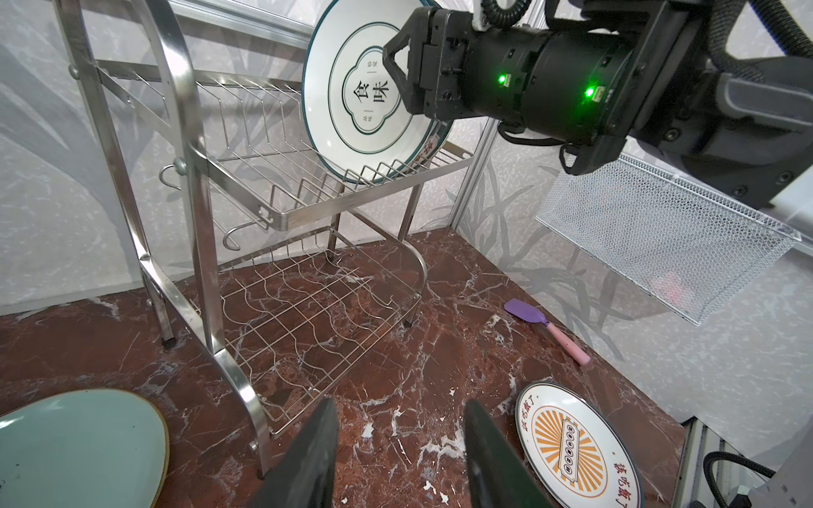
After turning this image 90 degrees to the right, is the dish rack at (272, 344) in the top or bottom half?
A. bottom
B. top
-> B
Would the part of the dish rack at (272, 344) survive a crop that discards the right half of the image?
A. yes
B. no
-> A
